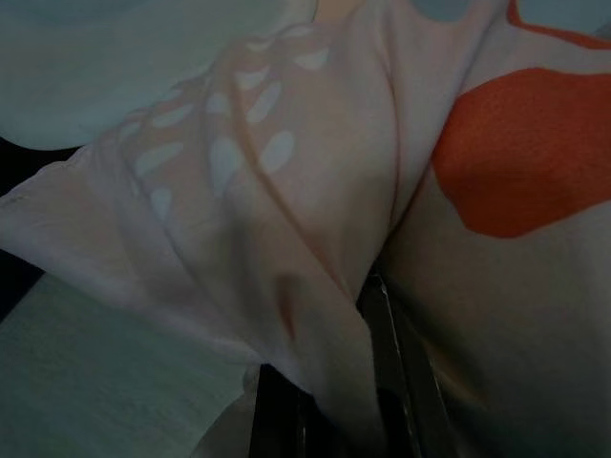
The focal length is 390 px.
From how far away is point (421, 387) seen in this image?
6.7 centimetres

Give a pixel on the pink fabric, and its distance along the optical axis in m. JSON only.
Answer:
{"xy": [287, 239], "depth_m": 0.065}

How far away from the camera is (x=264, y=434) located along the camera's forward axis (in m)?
0.063

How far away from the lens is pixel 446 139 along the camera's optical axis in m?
0.085

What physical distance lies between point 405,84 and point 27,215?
0.101 m

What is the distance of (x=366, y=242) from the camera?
7.4 cm

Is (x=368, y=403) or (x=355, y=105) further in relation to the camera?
(x=355, y=105)

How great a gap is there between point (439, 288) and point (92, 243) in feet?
0.283

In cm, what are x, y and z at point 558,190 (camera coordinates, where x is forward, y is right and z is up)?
(7.0, 4.5, 0.7)

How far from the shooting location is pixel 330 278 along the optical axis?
0.061m

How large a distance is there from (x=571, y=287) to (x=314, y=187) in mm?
51

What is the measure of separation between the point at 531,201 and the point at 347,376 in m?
0.047

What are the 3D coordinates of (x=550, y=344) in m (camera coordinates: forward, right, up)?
(0.070, 0.043, -0.021)

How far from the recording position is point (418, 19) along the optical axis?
0.095 meters

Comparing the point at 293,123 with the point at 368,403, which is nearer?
the point at 368,403

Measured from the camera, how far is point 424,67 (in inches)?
3.44

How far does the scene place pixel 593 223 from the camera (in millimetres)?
84
